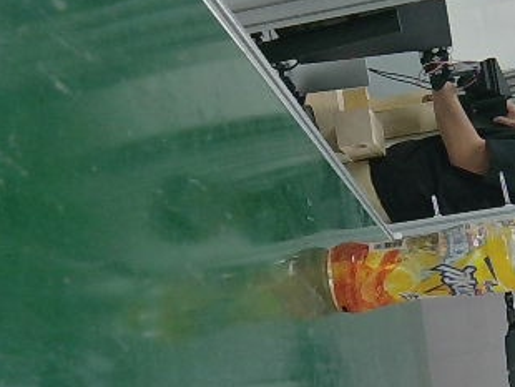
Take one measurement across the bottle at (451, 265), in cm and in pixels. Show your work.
Physical span ≈ 6.0 cm
Endpoints: (446, 230), (455, 294)
Span in the image = √((455 − 446)² + (294 − 230)²) = 65 px
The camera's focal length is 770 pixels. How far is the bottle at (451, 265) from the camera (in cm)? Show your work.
Depth = focal length × physical span / span in the image = 770 × 6.0 / 65 = 71.1 cm
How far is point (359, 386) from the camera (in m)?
0.755
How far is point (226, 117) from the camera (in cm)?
44.4
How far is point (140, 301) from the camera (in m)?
0.295
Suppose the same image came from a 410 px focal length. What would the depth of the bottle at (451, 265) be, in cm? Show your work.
Depth = focal length × physical span / span in the image = 410 × 6.0 / 65 = 37.8 cm
